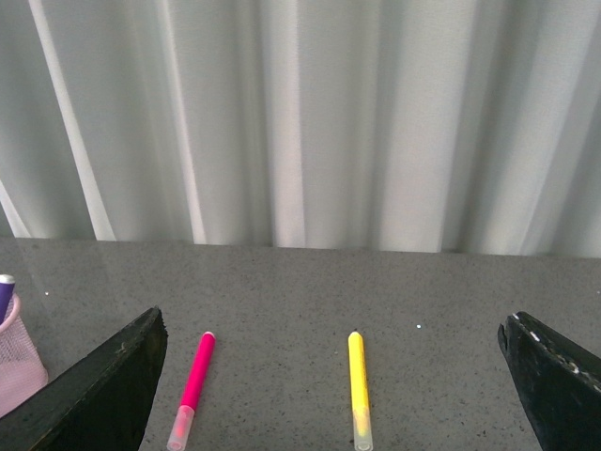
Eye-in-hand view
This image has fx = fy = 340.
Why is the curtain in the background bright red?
The curtain in the background is not bright red; it is a pale grey or white.

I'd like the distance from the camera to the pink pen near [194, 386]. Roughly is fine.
~33 cm.

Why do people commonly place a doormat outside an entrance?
A doormat allows people to wipe dirt and moisture from their shoes before entering.

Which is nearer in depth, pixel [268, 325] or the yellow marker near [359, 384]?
The yellow marker near [359, 384].

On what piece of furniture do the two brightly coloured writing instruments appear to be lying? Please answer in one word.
Table

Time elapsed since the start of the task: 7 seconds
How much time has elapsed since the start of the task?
7 seconds

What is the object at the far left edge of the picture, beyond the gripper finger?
It is a pink mesh container.

